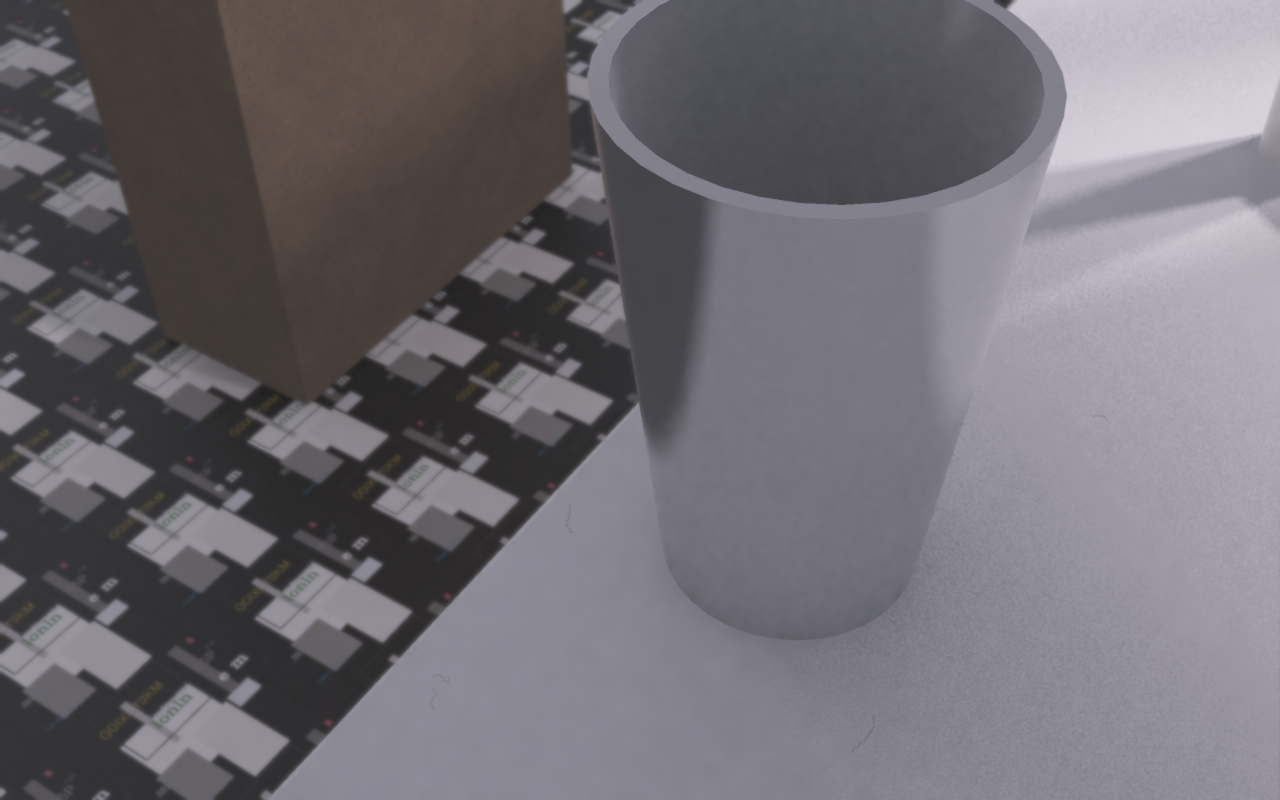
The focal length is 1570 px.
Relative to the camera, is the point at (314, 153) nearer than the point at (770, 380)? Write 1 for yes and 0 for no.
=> 0
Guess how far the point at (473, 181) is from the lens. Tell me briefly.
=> Roughly 178 centimeters.
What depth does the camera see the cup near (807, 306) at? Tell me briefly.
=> Close to 21 centimeters.
